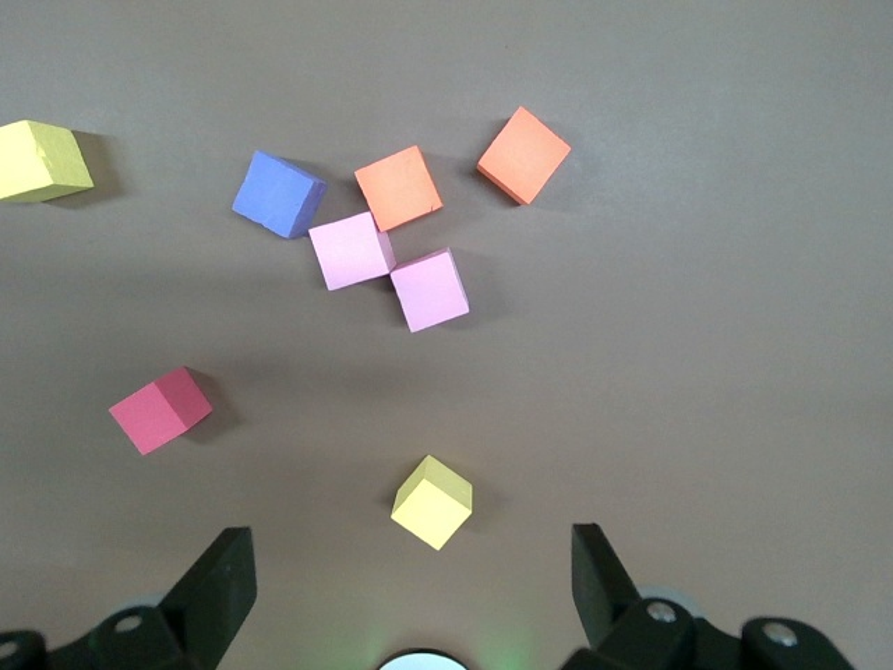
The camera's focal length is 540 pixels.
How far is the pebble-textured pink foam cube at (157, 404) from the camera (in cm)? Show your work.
Physical size ≈ 5.9 cm
Endpoints: (146, 385), (176, 436)
Size in the image = √((176 - 146)² + (436 - 385)²) = 59 px
Depth = focal length · physical size / size in the image = 540 · 5.9 / 59 = 54.0 cm
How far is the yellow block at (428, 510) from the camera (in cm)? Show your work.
Physical size ≈ 7.5 cm
Endpoints: (413, 532), (454, 474)
Size in the image = √((454 - 413)² + (532 - 474)²) = 71 px
Depth = focal length · physical size / size in the image = 540 · 7.5 / 71 = 57.0 cm
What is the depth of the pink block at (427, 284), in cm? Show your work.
Physical size ≈ 6.2 cm
Endpoints: (419, 259), (440, 321)
Size in the image = √((440 - 419)² + (321 - 259)²) = 65 px
Depth = focal length · physical size / size in the image = 540 · 6.2 / 65 = 51.5 cm
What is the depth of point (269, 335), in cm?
58.6
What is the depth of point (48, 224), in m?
0.567
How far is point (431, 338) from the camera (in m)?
0.580
